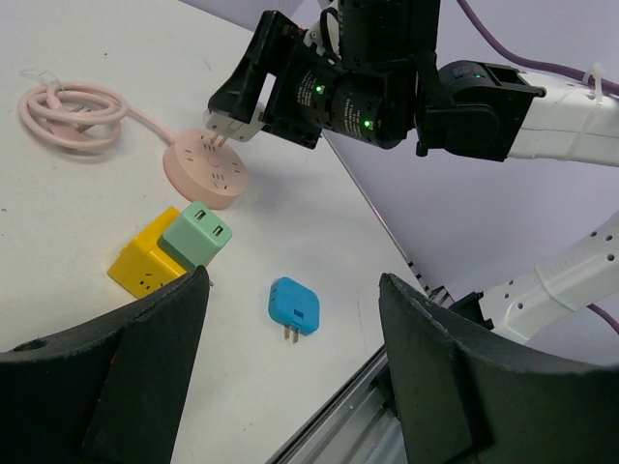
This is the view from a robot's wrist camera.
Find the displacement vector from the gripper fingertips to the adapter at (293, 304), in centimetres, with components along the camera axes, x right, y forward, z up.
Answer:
-1.1, 29.0, -6.3
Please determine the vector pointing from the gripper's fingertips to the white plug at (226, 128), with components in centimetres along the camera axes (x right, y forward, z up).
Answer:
-8.5, 27.4, 13.7
